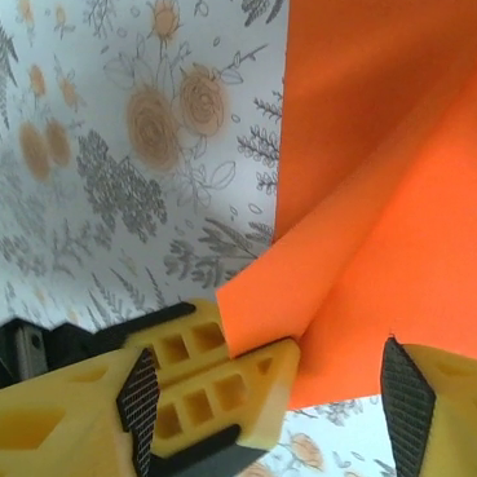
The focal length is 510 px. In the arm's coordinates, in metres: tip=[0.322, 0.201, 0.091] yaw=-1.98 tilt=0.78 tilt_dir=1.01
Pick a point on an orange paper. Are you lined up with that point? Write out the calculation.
Orange paper: pixel (458, 109)
Going straight down, the gripper lands at: (454, 234)
Gap right in the image: about -0.002 m
Gap up in the image: about 0.036 m
Image right, in the arm's axes = (cos(yaw), sin(yaw)) = (cos(-1.98), sin(-1.98)) = (-0.398, -0.917)
Image up, in the arm's axes = (-sin(yaw), cos(yaw)) = (0.917, -0.398)
Move = gap right * image right + gap up * image up = -0.002 * (-0.398, -0.917) + 0.036 * (0.917, -0.398) = (0.034, -0.012) m
Target = tip + move = (0.322, 0.201) + (0.034, -0.012) = (0.356, 0.189) m
Distance to move = sqrt(0.034^2 + (-0.012)^2) = 0.036 m
Lined up (within 0.02 m)? 0.036 >= 0.02, so no
